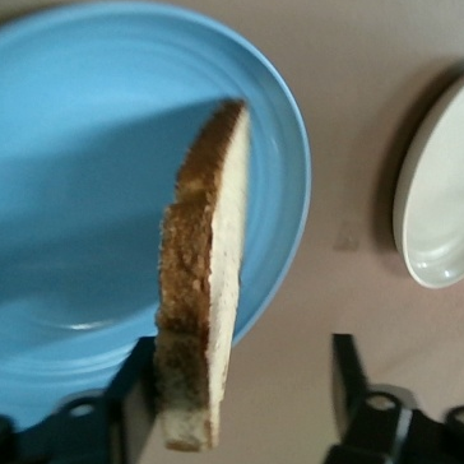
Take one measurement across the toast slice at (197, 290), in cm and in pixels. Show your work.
Actual span ≈ 12.2 cm
Opposite edges: (185, 450), (212, 116)
Span in pixels = √((212 - 185)² + (450 - 116)²) = 335 px
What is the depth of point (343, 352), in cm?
14.5
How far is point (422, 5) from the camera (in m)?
0.32
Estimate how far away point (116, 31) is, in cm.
19.0
